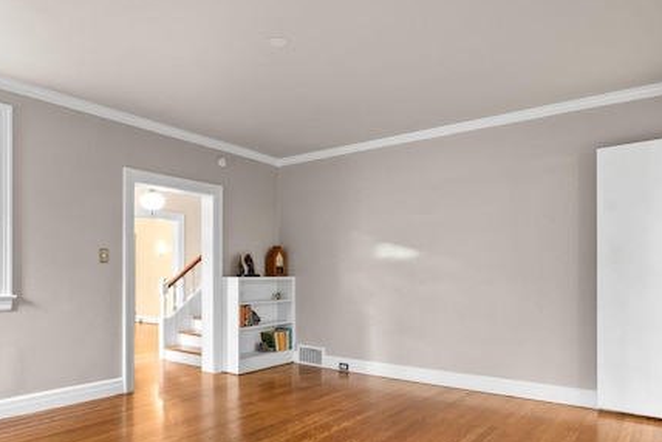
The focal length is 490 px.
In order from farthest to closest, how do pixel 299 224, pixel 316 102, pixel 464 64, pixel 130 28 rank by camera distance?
pixel 299 224
pixel 316 102
pixel 464 64
pixel 130 28

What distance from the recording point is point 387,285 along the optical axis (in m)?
5.63

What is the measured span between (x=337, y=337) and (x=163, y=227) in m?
5.57

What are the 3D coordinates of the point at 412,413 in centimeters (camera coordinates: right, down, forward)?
(67, 163, 412)

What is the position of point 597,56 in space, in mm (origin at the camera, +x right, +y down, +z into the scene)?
(1864, -1147, 3797)

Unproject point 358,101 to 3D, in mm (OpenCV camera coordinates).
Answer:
(221, -1056, 4535)

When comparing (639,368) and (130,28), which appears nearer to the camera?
(130,28)

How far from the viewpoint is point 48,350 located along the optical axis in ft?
12.9

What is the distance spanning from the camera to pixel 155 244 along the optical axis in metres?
10.0

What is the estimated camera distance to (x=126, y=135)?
4.75 meters

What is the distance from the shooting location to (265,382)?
5.09 m

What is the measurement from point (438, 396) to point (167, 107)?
147 inches

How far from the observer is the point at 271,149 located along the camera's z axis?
614 cm

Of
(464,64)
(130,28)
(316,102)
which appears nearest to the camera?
(130,28)

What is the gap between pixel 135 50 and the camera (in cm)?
338

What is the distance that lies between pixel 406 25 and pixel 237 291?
348cm

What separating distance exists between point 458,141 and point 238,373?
349cm

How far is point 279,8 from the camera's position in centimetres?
292

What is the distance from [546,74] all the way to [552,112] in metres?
0.82

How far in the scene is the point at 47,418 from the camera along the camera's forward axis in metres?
3.66

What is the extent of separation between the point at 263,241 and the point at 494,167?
2.88m

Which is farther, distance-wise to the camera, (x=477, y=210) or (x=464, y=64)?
(x=477, y=210)

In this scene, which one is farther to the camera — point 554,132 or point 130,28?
point 554,132
